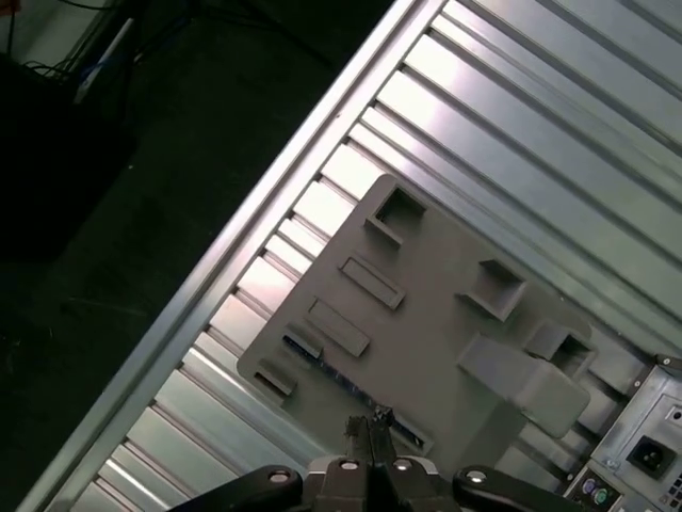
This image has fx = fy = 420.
range to the point at (143, 274) - 1.176m
the grey fixture located at (426, 319) distance from viewpoint - 0.345m
the point at (617, 31) depth value - 0.353m
depth at the point at (460, 431) - 0.342m
the grey fixture located at (426, 319) distance from the point at (392, 194) - 0.105m
the point at (392, 194) distance from viewpoint - 0.329m
depth to the point at (276, 452) - 0.351m
the point at (260, 399) camera range - 0.354m
